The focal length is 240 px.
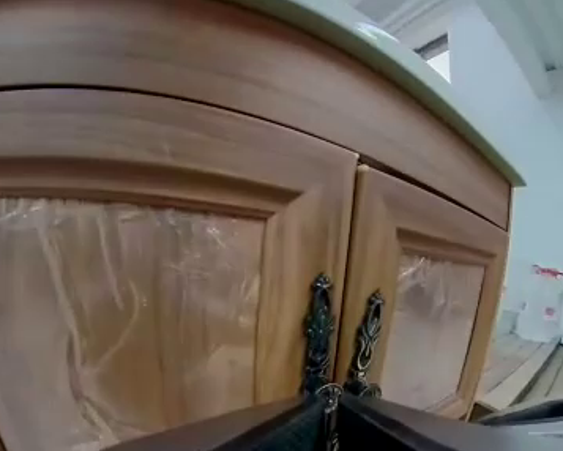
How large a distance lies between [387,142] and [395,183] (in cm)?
3.1

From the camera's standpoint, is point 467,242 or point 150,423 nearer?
point 150,423

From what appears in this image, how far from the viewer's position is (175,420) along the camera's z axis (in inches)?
4.36

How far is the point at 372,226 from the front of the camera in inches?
5.96

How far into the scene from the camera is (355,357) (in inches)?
5.57

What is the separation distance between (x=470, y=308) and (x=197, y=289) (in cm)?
29.3

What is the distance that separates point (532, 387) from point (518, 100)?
304.3 centimetres

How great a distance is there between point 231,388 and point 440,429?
11.4cm

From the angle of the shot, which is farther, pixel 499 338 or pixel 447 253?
pixel 499 338

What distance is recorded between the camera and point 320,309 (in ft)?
0.45

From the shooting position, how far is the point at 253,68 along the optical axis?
0.13 metres

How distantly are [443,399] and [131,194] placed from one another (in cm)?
37.5

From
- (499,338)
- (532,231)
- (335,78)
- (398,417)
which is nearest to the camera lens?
(398,417)

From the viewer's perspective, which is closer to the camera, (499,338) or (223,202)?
(223,202)

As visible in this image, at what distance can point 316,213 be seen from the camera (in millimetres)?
139

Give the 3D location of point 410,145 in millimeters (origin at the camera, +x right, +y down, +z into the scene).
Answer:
(98, -67, 171)

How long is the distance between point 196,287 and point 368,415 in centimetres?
10.4

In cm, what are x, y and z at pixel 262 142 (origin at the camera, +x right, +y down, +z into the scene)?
(-1.1, -4.4, 12.9)

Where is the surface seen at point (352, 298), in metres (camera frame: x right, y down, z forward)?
(0.045, 0.047, 0.144)

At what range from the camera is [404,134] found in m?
0.17

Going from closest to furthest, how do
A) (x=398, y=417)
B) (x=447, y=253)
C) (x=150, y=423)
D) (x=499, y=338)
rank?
1. (x=398, y=417)
2. (x=150, y=423)
3. (x=447, y=253)
4. (x=499, y=338)

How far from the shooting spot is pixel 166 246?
12.7cm

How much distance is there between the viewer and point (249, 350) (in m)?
0.12
